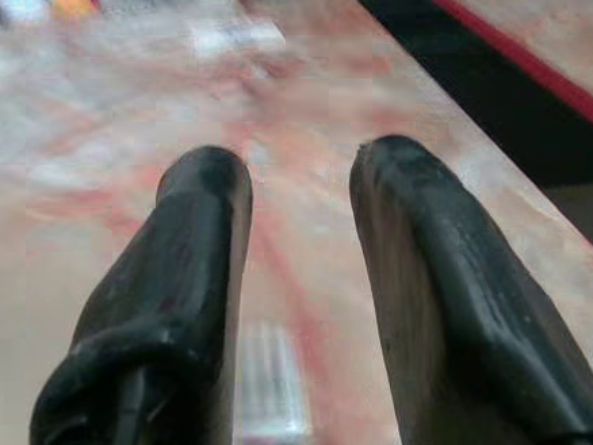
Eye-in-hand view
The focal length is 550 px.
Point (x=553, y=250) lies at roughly 31.3 centimetres from the camera.
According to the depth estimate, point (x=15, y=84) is 55.9 centimetres from the camera.
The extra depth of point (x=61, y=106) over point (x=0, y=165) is 9.1 centimetres.
